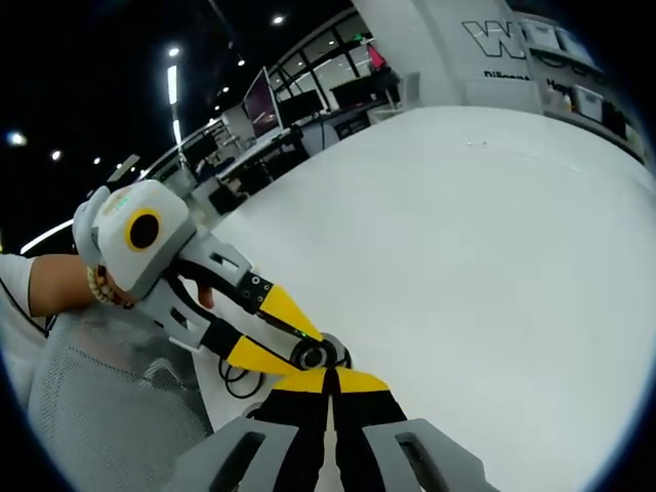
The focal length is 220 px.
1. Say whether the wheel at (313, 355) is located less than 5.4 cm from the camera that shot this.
no
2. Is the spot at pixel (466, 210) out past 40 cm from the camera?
no
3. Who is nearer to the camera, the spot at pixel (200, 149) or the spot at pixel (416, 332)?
The spot at pixel (416, 332) is nearer.
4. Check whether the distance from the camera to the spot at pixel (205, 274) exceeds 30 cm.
no
